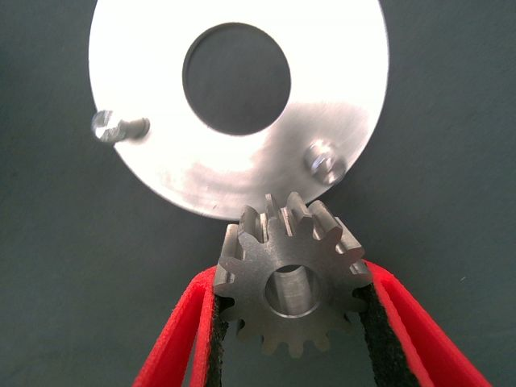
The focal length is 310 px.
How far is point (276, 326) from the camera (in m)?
0.08
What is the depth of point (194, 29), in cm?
13.6
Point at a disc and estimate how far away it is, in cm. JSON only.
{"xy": [210, 171], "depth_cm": 15.6}
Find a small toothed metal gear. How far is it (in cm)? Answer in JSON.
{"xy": [301, 294], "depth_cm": 8.7}
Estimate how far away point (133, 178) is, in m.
0.16
